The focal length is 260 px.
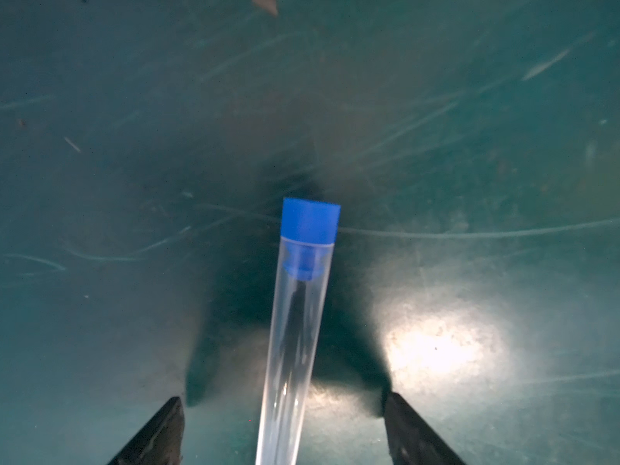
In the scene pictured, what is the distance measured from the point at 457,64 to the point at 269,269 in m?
0.07

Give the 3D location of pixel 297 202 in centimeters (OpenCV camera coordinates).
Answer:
(-0.4, -0.8, 7.4)

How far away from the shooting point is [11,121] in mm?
70

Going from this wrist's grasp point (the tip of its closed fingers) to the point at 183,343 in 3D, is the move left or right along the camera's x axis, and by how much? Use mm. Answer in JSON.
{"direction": "left", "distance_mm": 36}

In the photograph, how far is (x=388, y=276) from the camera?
0.09 m

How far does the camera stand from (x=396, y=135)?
2.98 inches

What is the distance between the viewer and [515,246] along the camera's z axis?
84 millimetres

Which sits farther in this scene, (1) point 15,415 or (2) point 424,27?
(1) point 15,415

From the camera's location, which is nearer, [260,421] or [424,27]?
[424,27]

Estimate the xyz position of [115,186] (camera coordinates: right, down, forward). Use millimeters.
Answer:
(-61, -13, 75)

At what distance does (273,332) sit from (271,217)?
0.04 metres

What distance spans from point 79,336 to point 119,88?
0.08 metres

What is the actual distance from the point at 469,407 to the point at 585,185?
2.94 inches

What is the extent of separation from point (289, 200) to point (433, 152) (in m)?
0.04

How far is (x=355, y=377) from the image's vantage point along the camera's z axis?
92mm

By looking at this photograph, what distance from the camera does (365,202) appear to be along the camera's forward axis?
0.261 feet

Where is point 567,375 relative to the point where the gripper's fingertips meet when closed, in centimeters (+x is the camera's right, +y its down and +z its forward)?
(9.5, -0.9, 0.2)

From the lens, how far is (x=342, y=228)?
8.1cm

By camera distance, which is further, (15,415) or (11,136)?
(15,415)

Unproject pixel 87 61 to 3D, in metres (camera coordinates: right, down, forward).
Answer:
(-0.062, -0.045, 0.068)

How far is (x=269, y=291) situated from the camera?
8.4 cm

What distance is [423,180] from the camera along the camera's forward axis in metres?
0.08

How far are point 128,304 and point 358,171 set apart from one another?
0.284 ft

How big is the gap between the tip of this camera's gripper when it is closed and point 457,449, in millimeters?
68

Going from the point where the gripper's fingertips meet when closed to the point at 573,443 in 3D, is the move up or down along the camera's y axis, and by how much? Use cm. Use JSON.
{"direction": "down", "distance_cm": 1.8}
